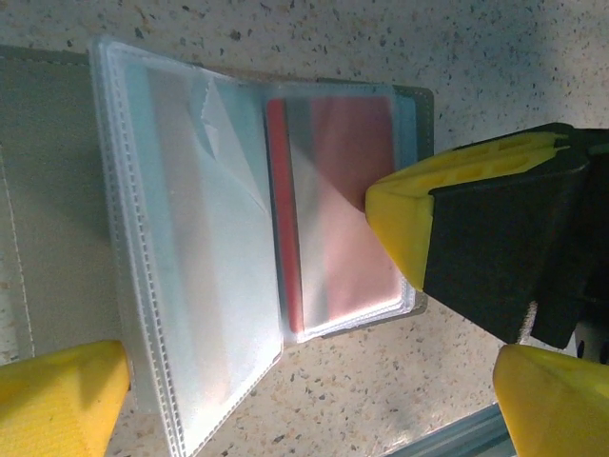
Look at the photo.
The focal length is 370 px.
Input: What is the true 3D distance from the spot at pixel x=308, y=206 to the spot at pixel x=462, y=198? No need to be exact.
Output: Just about 5 cm.
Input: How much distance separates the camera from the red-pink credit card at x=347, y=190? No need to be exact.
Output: Around 14 cm.
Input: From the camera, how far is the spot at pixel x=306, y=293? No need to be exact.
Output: Maybe 14 cm.
